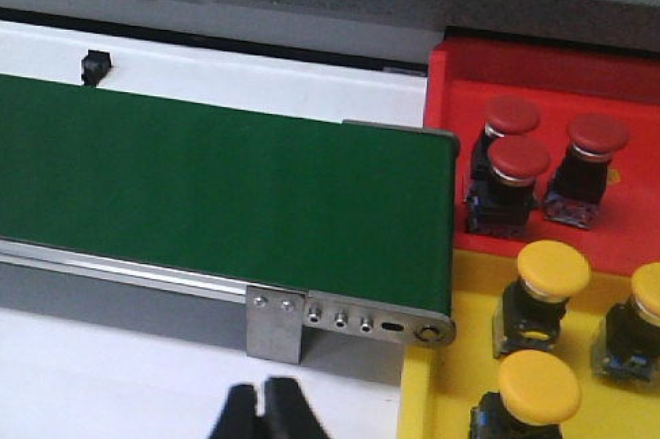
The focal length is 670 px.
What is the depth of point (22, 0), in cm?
66.1
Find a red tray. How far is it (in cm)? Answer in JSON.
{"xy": [645, 225], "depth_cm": 48.5}
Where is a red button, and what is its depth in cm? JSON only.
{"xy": [510, 114], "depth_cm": 44.9}
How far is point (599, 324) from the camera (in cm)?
41.3
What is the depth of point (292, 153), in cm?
43.5
